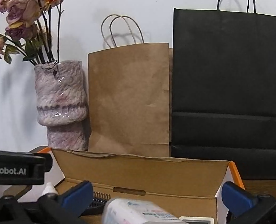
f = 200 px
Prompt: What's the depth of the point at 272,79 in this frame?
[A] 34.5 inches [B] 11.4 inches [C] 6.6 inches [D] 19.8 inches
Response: [B] 11.4 inches

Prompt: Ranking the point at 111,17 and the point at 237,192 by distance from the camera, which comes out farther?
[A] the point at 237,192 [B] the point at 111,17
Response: [B] the point at 111,17

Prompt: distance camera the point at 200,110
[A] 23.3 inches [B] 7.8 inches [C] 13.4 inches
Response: [C] 13.4 inches

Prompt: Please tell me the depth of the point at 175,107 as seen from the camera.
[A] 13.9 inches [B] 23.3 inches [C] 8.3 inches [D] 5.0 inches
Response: [A] 13.9 inches

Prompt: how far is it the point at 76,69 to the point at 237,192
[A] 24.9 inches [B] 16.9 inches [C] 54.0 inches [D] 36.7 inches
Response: [B] 16.9 inches

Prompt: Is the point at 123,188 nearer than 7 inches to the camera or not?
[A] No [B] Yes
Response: [A] No

